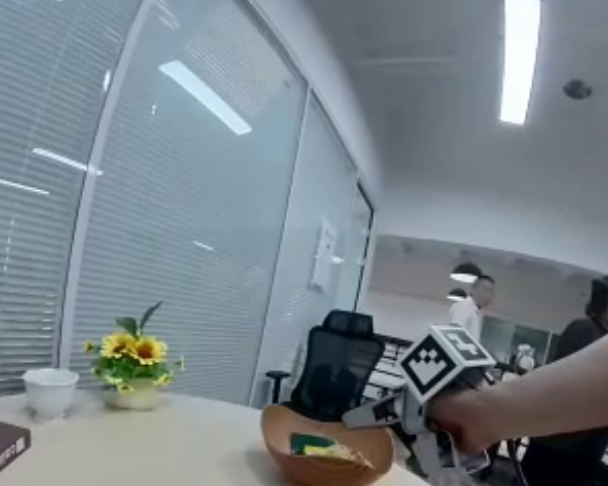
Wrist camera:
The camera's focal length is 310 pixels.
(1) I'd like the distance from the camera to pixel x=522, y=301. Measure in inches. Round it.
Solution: 144
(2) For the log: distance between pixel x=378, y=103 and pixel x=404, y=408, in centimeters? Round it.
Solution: 339
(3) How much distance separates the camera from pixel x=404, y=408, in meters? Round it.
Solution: 0.33
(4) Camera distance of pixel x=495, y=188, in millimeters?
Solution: 3339
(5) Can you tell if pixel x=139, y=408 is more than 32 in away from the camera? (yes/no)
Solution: no
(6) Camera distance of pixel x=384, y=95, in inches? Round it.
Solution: 127
